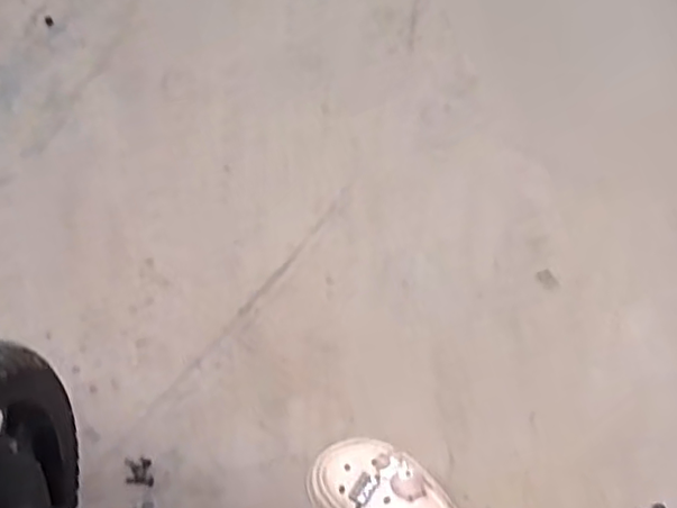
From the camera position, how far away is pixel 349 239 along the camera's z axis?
3.205 ft

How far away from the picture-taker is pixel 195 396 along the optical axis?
85.5cm

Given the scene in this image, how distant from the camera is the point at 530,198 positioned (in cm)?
100.8

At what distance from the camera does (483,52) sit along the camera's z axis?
1.115 m

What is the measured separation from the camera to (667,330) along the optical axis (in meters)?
0.949

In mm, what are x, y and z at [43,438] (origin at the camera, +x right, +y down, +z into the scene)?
(-276, 173, 621)

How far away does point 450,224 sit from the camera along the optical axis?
39.13 inches

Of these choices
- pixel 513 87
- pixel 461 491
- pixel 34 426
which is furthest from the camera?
pixel 513 87

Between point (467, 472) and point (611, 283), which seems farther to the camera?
point (611, 283)

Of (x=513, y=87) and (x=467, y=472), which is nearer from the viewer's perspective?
(x=467, y=472)

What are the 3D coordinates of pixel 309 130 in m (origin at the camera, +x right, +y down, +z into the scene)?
(-0.046, -0.183, 1.071)

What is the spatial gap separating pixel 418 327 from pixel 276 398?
20.5 centimetres

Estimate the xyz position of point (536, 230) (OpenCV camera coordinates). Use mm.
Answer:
(263, -29, 993)

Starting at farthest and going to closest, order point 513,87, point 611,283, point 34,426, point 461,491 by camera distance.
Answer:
point 513,87, point 611,283, point 461,491, point 34,426

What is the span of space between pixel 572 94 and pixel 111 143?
66.9 cm

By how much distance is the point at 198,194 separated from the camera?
99.4 centimetres

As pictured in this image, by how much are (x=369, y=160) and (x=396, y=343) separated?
0.940ft

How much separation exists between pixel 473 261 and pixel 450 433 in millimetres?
238

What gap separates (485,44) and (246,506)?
0.758 m

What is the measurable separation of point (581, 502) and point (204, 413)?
0.453m

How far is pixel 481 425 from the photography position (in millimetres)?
869

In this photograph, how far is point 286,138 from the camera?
3.481 feet

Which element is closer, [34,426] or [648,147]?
[34,426]
